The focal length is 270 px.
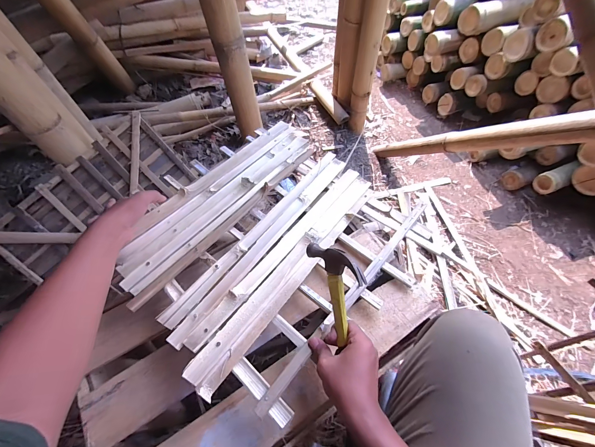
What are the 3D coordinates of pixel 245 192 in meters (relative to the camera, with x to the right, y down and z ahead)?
(-0.113, -0.067, 0.580)

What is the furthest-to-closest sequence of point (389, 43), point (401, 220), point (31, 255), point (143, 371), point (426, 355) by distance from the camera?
point (389, 43)
point (31, 255)
point (401, 220)
point (143, 371)
point (426, 355)

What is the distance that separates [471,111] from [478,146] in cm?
83.1

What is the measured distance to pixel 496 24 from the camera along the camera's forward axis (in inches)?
39.87

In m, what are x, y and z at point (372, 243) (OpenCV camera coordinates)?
(0.155, 0.041, 0.565)

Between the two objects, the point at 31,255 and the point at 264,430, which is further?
the point at 31,255

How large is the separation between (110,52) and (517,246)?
1767 millimetres

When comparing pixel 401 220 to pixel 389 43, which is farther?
pixel 389 43

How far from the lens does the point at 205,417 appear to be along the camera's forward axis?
1.368 feet

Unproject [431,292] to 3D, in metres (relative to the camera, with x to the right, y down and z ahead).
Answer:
(0.427, 0.219, 0.862)

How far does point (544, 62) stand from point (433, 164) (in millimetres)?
464

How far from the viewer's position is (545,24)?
0.85 metres

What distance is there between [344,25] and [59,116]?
950 millimetres

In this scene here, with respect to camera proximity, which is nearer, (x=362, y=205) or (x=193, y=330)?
(x=193, y=330)

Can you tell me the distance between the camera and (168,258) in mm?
485

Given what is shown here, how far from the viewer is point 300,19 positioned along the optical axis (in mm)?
1879

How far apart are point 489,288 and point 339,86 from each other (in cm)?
96.6

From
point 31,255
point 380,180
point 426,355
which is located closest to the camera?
point 426,355

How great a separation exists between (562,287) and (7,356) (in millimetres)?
1319

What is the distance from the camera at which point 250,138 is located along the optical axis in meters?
0.70

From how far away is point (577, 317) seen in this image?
0.83 metres

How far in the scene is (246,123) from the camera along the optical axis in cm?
105.0

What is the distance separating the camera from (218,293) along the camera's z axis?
0.45 m
